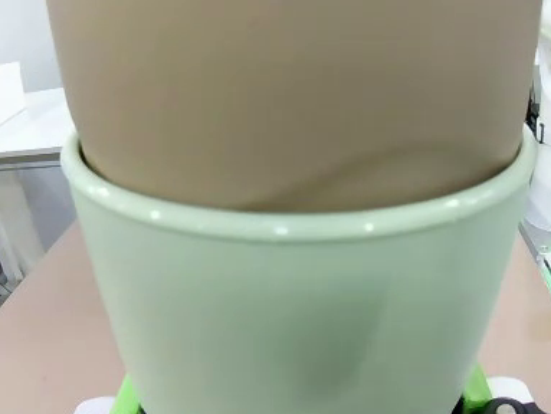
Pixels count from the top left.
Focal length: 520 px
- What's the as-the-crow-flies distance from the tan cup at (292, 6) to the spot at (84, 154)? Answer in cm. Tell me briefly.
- Roughly 3.8 cm.
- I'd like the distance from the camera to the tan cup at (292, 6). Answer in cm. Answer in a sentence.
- Its depth is about 4.9 cm.
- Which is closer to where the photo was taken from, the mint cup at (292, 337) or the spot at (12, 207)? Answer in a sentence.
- That's the mint cup at (292, 337).
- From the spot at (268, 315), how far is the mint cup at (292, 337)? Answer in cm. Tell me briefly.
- Somewhere around 0.5 cm.
